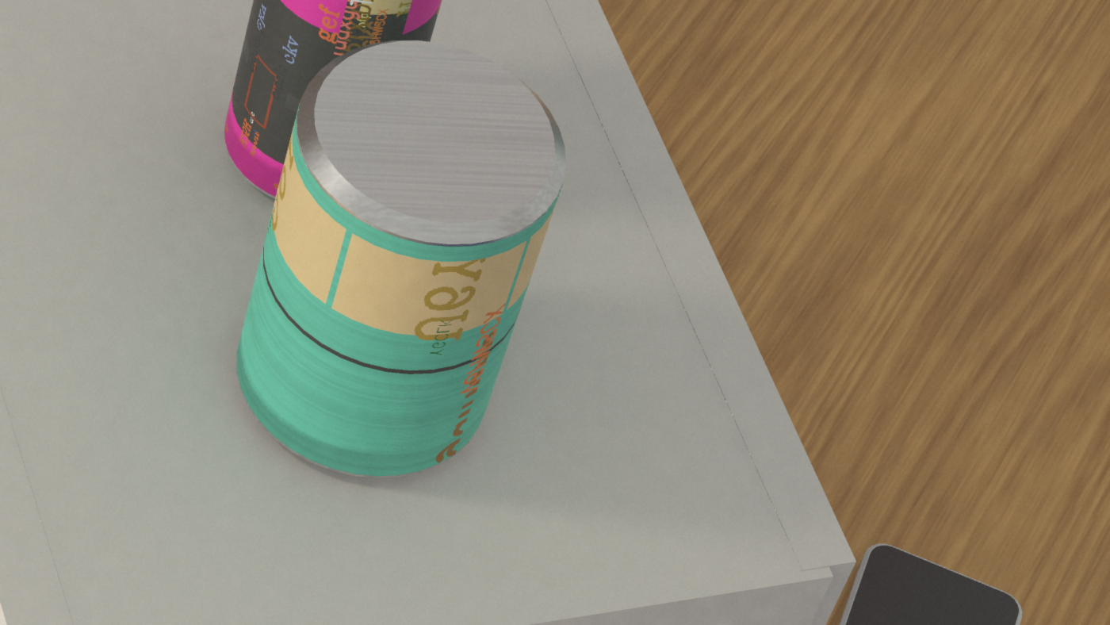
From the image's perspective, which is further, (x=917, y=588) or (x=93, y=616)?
(x=917, y=588)

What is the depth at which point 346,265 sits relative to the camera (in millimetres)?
973

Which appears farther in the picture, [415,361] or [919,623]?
[919,623]

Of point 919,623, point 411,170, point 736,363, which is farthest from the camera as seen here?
point 919,623

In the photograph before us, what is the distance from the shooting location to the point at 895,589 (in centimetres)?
150.0

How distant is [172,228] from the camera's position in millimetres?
1084

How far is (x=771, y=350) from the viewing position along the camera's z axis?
5.186 feet

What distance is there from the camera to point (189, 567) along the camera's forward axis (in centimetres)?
100.6

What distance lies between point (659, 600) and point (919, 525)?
1.693 ft

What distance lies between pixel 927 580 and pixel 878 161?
243 mm

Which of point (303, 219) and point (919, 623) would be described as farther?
point (919, 623)

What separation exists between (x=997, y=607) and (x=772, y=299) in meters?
0.181

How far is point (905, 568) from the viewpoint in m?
1.508

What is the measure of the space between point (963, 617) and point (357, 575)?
533 mm

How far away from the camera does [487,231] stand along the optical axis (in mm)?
964

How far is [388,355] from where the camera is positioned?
0.994 metres

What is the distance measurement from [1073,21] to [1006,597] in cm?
36.7

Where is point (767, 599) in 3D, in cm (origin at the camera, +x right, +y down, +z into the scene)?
(6.1, 8.3, 105.3)

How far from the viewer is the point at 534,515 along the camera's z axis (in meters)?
1.045

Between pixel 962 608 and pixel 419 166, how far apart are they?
0.591 meters

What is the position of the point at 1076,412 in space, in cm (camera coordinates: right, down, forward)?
(22.8, 4.4, 159.8)

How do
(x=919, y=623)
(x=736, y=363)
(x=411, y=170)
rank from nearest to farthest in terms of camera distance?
(x=411, y=170), (x=736, y=363), (x=919, y=623)

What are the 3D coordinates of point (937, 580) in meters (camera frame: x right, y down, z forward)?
(0.158, 0.111, 1.508)
